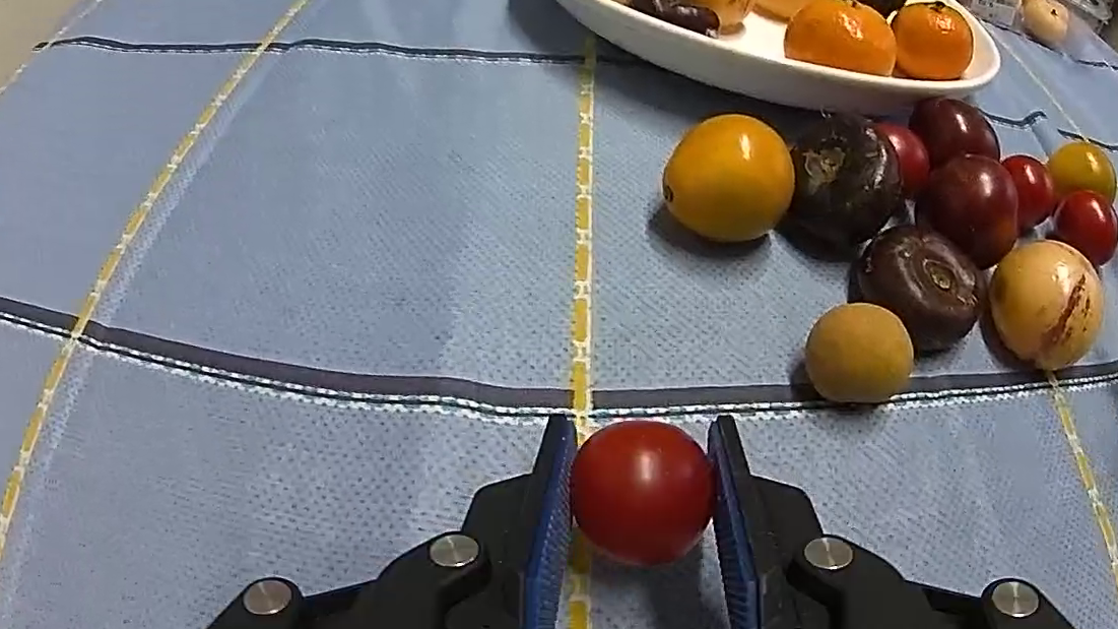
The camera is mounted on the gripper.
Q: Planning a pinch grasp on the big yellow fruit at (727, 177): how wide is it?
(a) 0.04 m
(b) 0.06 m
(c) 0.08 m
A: (a) 0.04 m
